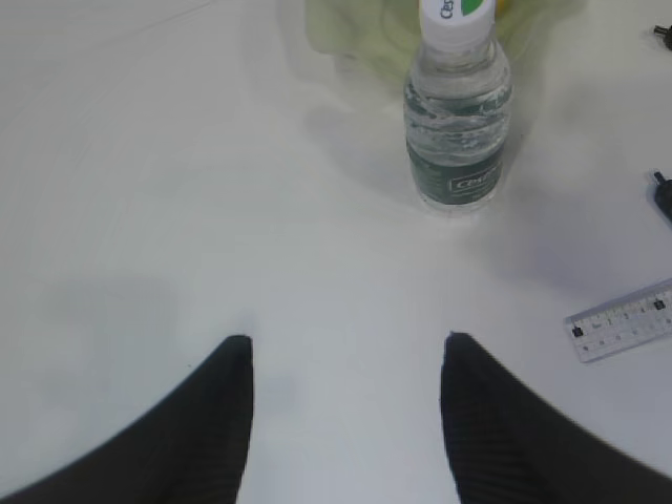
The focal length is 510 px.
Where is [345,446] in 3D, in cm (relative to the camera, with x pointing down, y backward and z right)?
(13.8, -33.7, 0.6)

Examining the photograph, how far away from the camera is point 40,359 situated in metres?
0.41

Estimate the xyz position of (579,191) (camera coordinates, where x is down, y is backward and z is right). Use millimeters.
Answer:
(-30, -361, 168)

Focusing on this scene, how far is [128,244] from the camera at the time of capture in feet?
1.41

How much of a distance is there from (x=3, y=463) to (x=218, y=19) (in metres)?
0.41

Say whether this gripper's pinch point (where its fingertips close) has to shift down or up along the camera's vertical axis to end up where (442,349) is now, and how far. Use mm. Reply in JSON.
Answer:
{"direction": "down", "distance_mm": 44}

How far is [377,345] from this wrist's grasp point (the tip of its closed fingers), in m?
0.24

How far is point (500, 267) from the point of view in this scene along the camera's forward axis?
13.97 inches

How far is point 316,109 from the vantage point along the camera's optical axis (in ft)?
1.43

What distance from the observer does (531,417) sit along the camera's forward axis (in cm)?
8.3

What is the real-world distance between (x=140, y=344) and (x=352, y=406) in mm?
170

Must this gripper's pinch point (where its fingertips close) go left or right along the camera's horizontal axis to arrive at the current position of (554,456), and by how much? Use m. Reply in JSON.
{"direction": "right", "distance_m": 0.028}

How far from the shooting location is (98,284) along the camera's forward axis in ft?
1.39

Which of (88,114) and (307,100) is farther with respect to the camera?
(88,114)

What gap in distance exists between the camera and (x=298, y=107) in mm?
440

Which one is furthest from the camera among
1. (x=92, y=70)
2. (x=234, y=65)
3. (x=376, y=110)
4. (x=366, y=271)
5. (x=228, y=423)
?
(x=92, y=70)

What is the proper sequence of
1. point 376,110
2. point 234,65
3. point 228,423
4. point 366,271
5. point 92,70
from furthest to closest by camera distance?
point 92,70, point 234,65, point 376,110, point 366,271, point 228,423

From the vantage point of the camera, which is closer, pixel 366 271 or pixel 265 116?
pixel 366 271

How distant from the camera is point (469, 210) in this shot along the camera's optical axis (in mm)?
361

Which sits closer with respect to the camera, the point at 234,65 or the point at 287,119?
the point at 287,119

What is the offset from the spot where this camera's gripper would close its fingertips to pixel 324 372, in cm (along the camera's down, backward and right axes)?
(6.3, -23.6, -1.0)

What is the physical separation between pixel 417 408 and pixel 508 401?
26.3 cm

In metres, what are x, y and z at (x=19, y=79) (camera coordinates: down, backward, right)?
(-0.158, -0.528, -0.321)

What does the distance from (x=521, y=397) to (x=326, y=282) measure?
0.959ft

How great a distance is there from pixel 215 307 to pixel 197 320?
1.7 cm

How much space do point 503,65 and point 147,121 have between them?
33.3 cm

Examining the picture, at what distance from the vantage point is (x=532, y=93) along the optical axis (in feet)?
1.29
